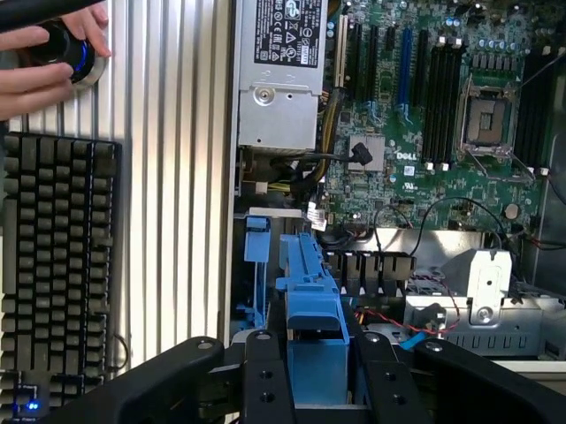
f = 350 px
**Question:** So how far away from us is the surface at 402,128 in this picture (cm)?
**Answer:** 43.8

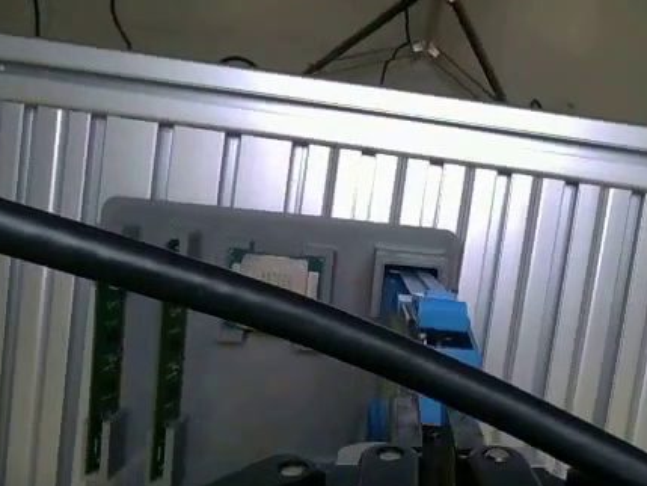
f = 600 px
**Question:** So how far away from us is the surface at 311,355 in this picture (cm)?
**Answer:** 34.7

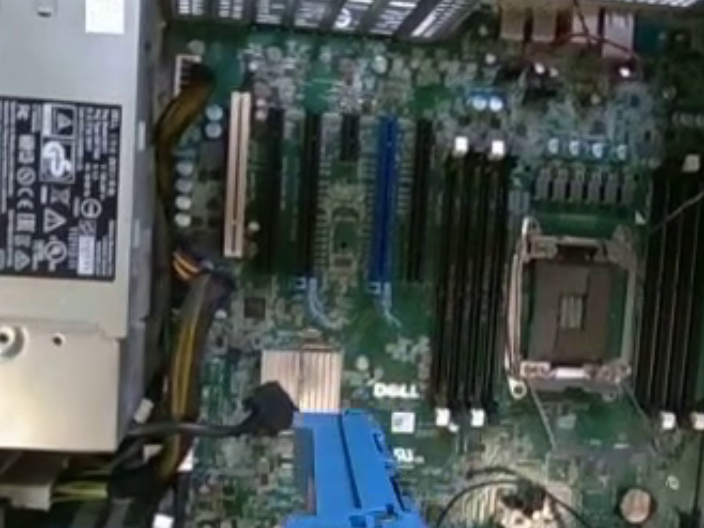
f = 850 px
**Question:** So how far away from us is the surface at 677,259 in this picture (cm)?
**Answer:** 51.0

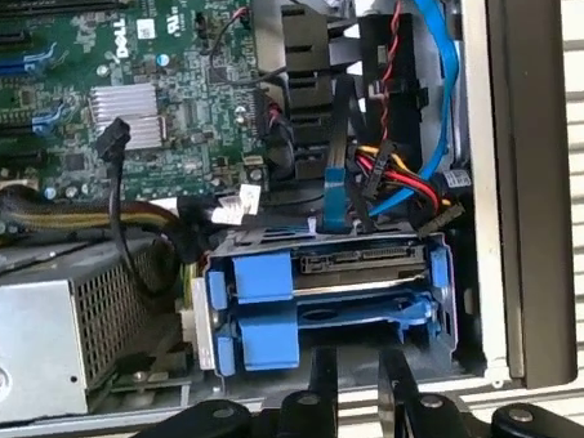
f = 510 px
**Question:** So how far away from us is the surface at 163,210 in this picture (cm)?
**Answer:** 30.8

